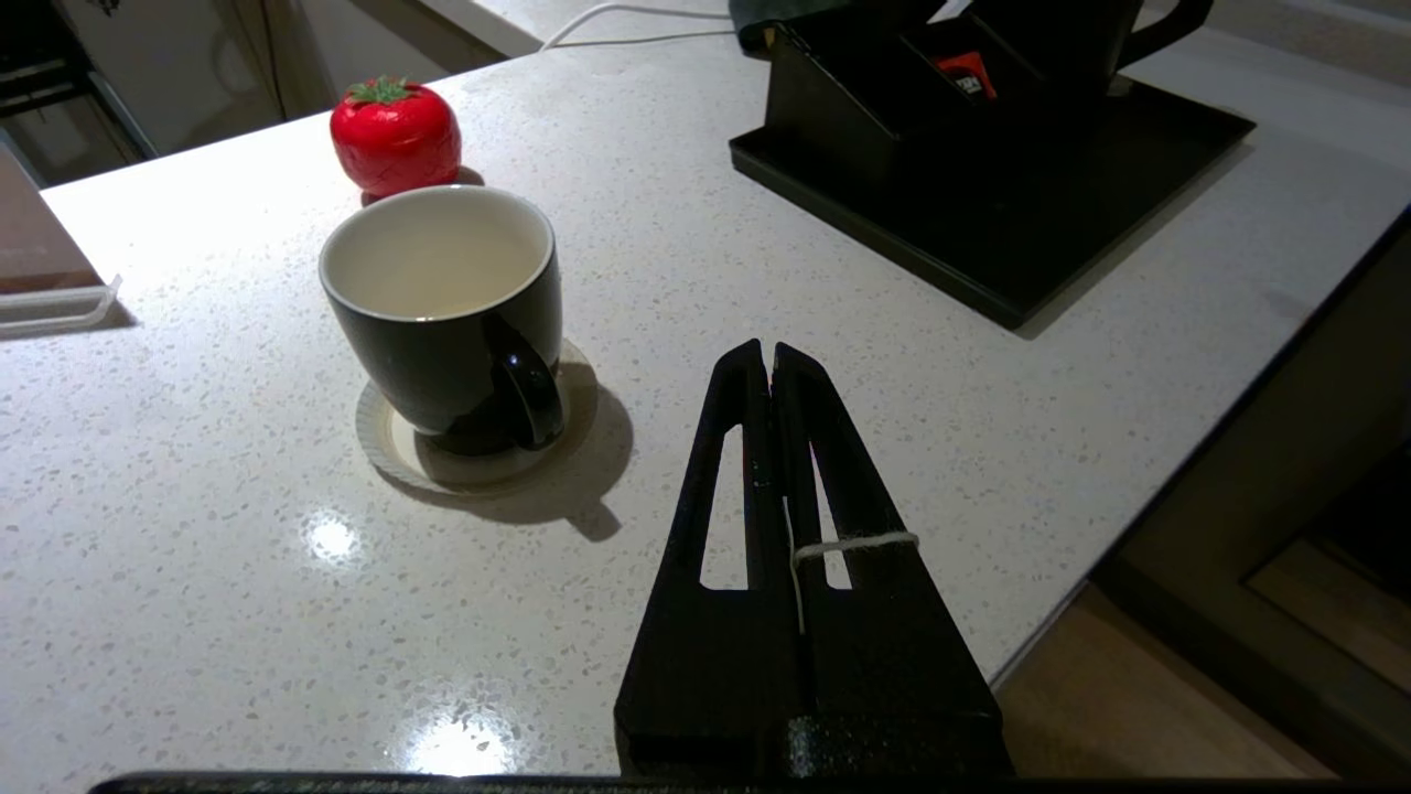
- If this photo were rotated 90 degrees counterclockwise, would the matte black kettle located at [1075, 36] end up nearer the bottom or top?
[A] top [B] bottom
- [A] top
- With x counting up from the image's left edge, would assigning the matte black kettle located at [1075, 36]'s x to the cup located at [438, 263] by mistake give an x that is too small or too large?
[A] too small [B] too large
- [B] too large
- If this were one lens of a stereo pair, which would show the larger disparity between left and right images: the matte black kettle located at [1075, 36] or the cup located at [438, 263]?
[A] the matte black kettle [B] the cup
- [B] the cup
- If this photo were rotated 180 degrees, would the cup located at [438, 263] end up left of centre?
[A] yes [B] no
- [B] no
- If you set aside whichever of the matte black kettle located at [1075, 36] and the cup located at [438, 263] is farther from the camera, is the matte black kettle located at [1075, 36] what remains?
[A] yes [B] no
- [B] no
